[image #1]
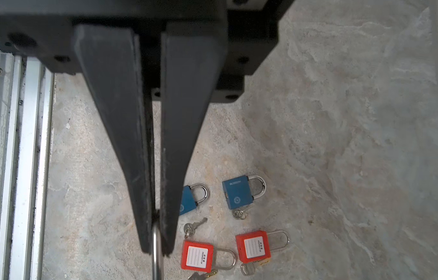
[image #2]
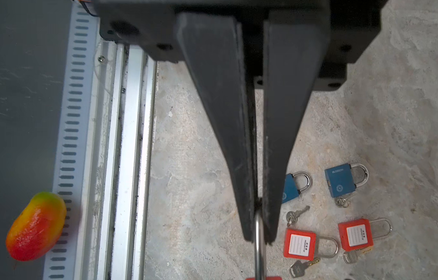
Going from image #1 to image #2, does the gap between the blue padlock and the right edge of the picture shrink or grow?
shrink
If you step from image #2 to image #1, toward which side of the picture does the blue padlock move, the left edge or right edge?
left edge
